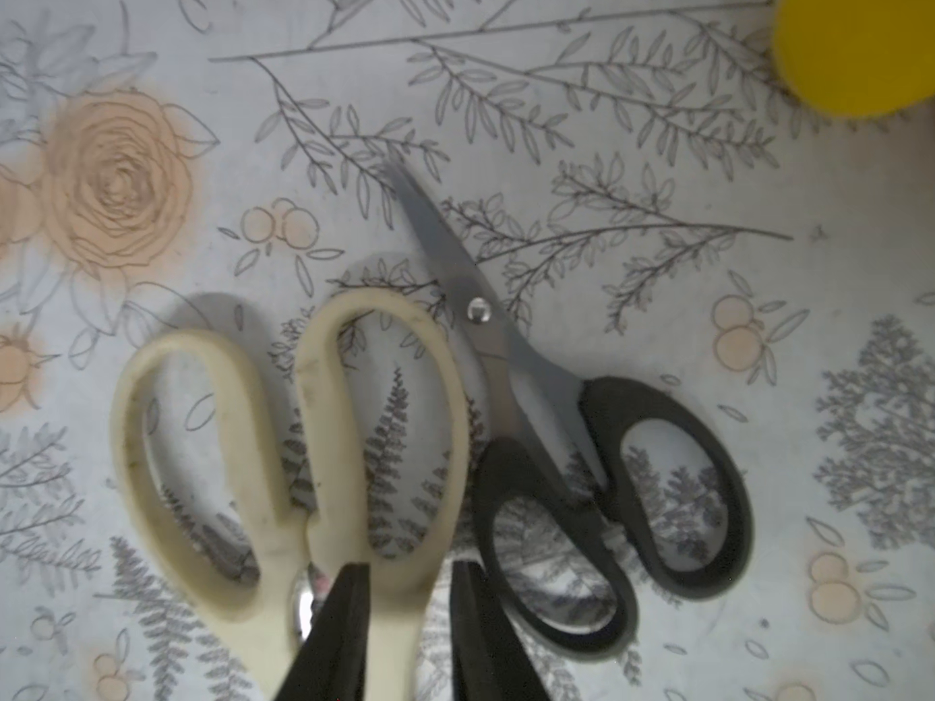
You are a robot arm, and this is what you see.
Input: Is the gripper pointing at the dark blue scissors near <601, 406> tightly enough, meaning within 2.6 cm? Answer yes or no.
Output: no
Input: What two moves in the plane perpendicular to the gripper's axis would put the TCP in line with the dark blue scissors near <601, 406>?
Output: 4.2 cm right; 2.8 cm up
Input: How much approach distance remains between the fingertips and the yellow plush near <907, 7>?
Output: ~2.6 cm
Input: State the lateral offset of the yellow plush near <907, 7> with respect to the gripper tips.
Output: 8.0 cm right
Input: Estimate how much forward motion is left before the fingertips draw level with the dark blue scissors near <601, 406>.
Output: ~2.1 cm
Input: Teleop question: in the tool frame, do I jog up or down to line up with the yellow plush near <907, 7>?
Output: up
